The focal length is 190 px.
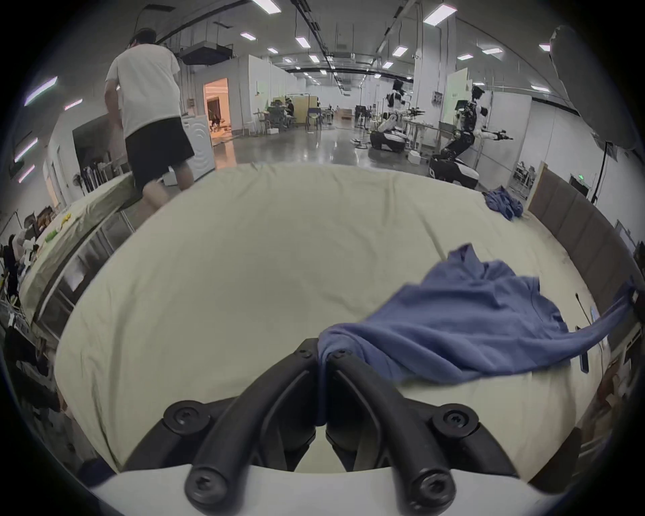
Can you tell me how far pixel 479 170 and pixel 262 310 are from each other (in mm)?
3897

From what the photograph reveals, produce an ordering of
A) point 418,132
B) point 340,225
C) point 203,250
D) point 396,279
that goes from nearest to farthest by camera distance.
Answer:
point 396,279
point 203,250
point 340,225
point 418,132

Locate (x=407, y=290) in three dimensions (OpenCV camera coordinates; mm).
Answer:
(134, 50, 278)

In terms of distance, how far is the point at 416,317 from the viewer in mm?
240

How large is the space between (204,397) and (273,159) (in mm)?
3033

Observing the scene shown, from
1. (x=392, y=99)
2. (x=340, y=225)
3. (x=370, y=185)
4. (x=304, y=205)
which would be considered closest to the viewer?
(x=340, y=225)

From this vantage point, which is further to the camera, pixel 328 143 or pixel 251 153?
pixel 328 143

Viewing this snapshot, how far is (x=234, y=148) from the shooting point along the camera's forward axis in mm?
3595

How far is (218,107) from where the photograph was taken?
4.940 m

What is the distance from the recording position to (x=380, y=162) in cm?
267.0

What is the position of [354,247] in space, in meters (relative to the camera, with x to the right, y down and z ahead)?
(0.065, -0.022, 0.377)

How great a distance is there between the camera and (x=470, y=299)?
0.763 feet

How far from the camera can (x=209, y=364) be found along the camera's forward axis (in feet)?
0.643

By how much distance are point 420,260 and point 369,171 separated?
570 mm

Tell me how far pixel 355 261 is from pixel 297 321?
0.514 feet

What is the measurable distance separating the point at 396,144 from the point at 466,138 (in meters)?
1.726

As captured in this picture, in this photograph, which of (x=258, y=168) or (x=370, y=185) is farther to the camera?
(x=258, y=168)

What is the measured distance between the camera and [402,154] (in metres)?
3.335

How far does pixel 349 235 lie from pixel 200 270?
0.315m

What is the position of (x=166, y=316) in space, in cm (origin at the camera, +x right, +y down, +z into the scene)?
(-25.8, 9.6, 23.7)

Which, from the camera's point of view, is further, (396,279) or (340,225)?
(340,225)

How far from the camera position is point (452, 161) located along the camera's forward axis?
6.305 ft

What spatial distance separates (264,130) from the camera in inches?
196.83
